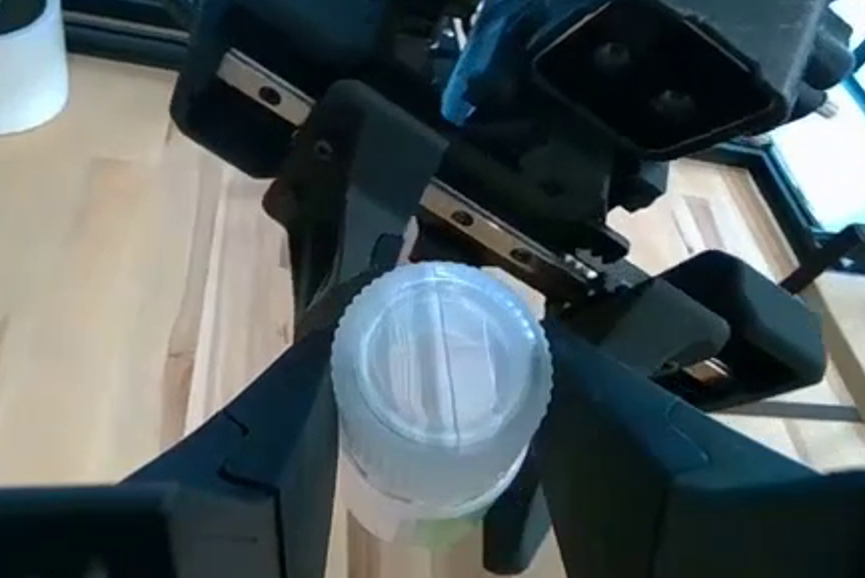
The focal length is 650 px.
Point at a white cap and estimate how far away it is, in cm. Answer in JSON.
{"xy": [442, 351], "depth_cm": 9.2}
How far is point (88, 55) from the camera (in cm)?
50.4
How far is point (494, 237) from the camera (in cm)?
17.7
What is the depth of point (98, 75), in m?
0.49
